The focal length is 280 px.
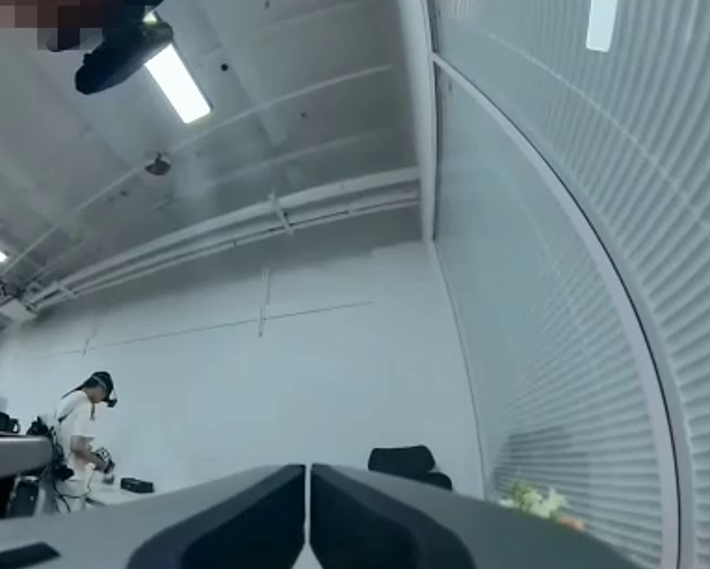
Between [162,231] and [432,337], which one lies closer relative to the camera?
[432,337]

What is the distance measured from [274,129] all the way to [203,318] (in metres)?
1.672

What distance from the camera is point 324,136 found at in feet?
7.787

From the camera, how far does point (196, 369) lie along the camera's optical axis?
1.867 m

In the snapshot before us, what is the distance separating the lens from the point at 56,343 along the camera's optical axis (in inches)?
93.93

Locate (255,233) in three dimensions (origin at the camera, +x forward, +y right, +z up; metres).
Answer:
(1.987, -0.723, 0.392)

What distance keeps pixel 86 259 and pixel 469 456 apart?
178.89 inches

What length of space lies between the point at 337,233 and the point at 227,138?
4.320 ft

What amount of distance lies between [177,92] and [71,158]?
1.878m

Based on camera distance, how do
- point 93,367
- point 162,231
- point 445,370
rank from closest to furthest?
point 445,370 < point 93,367 < point 162,231

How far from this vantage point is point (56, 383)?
2020 mm

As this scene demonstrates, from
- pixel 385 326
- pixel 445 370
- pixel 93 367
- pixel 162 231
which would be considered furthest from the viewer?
pixel 162 231

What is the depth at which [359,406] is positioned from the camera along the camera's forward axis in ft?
5.083

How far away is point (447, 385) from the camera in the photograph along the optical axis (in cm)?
153.3

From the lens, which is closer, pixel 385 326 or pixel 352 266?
pixel 385 326

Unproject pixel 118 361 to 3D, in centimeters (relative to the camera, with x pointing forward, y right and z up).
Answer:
(203.4, -225.8, -68.8)

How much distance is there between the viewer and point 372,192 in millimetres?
1921

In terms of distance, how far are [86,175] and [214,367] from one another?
242.9 centimetres

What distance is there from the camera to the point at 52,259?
8.407 feet

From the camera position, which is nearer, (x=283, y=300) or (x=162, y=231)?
(x=283, y=300)

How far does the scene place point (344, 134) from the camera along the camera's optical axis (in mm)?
2381

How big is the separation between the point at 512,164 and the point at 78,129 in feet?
10.377

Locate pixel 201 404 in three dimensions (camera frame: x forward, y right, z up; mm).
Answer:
(1696, -1093, -852)
